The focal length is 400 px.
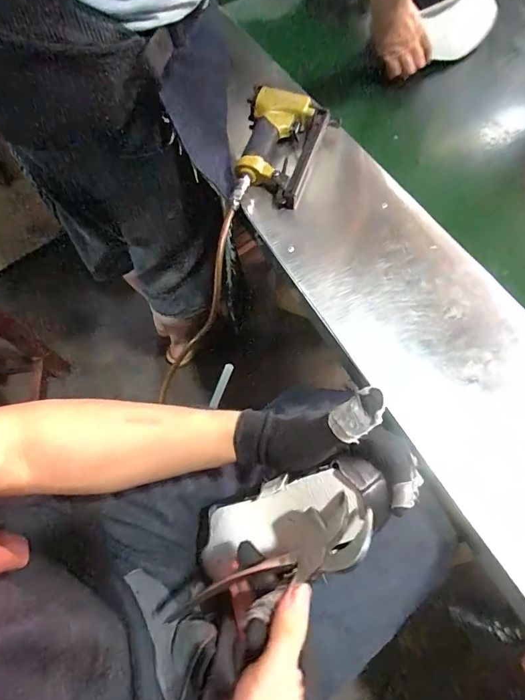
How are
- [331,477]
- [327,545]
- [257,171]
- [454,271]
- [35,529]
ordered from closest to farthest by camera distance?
[327,545]
[331,477]
[35,529]
[454,271]
[257,171]

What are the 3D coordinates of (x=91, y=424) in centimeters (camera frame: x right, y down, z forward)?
(-14.5, 6.3, 34.9)

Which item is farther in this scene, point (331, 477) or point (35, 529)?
point (35, 529)

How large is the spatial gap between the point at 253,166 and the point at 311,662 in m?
0.584

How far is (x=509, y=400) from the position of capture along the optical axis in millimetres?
454

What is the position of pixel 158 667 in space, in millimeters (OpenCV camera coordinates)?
(-94, 290, 376)

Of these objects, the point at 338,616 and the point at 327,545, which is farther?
the point at 338,616

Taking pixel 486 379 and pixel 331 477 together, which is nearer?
pixel 331 477

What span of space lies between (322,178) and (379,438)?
48.5 centimetres

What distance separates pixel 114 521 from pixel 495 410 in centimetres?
44.1

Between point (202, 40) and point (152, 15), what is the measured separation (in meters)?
0.086

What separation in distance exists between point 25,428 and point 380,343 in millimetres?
375

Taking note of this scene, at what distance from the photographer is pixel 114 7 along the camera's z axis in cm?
40.6

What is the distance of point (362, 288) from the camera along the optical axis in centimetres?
52.1

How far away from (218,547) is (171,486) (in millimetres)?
89

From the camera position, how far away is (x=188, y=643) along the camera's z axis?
390mm

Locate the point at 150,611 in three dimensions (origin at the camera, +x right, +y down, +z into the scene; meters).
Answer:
(-0.109, 0.255, 0.401)

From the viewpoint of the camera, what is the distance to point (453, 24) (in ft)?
2.410

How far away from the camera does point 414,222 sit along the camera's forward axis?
557 mm

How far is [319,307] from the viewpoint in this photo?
51.2 centimetres

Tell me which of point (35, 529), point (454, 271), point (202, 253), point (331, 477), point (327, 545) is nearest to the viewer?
point (327, 545)

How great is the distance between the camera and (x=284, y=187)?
574 mm

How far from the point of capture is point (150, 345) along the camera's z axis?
1216 mm
